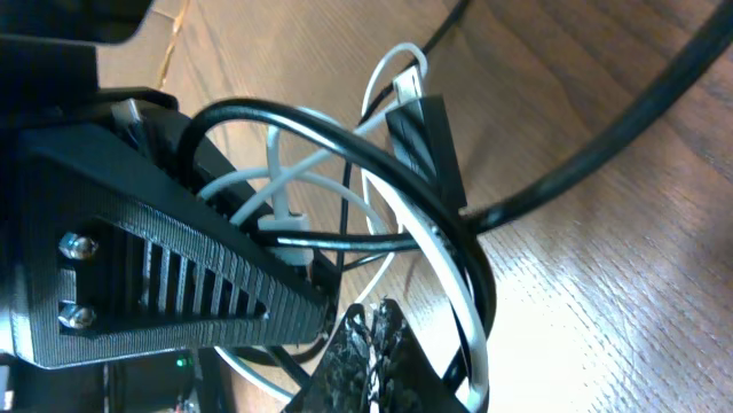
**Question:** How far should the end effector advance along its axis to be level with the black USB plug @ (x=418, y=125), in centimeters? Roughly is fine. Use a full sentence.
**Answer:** Along where the gripper points, the separation between its tips and the black USB plug @ (x=418, y=125) is 1 cm.

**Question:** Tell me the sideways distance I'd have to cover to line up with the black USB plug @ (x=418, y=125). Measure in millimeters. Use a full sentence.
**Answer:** The lateral move that lines the hand up with the black USB plug @ (x=418, y=125) is 13 mm to the right.

